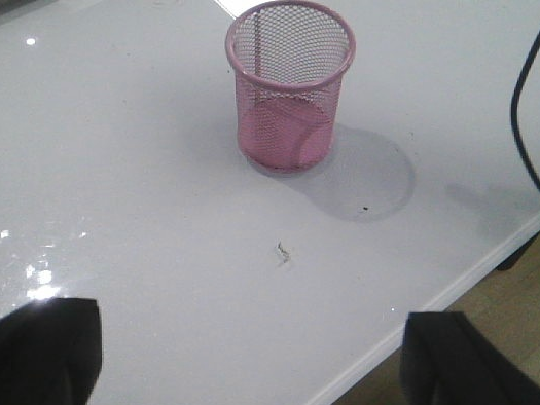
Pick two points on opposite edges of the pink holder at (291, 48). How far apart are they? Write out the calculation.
Real size ~ 7.7 cm
Edges: (234, 72), (338, 98)
Apparent size = sqrt((338 - 234)**2 + (98 - 72)**2) = 107 px
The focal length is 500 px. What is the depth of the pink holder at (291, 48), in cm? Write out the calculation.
Depth = focal length * real size / apparent size = 500 * 7.7 / 107 = 36.0 cm
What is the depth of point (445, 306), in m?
0.357
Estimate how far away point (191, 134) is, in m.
0.437
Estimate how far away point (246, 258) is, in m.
0.377
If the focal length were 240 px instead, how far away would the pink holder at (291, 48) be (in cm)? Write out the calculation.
Depth = focal length * real size / apparent size = 240 * 7.7 / 107 = 17.3 cm
